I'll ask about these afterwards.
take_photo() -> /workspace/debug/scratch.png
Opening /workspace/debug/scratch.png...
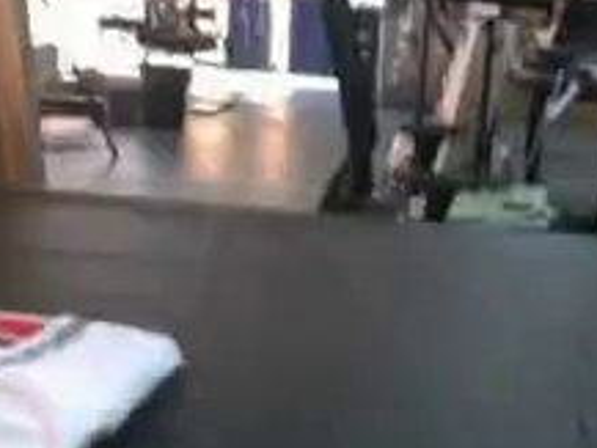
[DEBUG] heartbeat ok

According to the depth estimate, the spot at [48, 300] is 61.5 cm from the camera.
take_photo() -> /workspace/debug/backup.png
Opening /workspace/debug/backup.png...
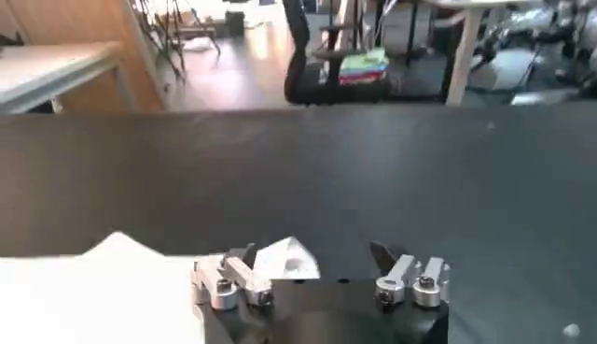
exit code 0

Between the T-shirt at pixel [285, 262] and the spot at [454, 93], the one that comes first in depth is the T-shirt at pixel [285, 262].
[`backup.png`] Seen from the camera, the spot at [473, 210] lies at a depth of 29.6 cm.
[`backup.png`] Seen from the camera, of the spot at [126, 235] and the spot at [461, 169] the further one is the spot at [461, 169].
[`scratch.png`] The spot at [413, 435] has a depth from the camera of 44.2 cm.
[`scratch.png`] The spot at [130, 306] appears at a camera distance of 60.9 cm.
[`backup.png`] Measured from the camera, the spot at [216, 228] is 29.9 cm away.
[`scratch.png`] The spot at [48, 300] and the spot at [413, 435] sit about 28.7 cm from each other.
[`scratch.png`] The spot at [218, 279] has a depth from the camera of 67.1 cm.
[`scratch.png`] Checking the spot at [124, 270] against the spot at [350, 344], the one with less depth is the spot at [350, 344].
